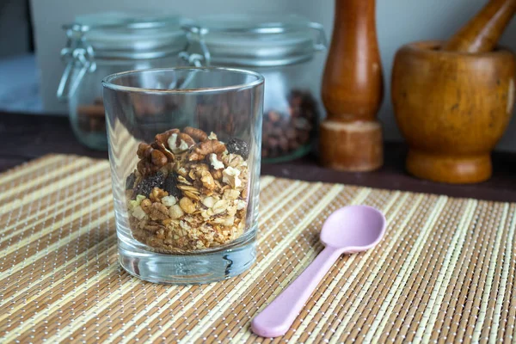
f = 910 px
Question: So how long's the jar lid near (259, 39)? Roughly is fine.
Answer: Estimated 88 mm.

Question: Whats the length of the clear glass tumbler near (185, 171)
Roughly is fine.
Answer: Estimated 93 mm.

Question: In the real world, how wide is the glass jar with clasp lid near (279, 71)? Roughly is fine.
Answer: Roughly 94 mm.

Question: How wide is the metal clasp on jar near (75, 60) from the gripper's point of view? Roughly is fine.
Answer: 23 mm or so.

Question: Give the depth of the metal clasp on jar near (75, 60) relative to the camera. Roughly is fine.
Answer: 591 mm from the camera.

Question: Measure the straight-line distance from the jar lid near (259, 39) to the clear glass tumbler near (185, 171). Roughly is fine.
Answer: They're about 204 mm apart.

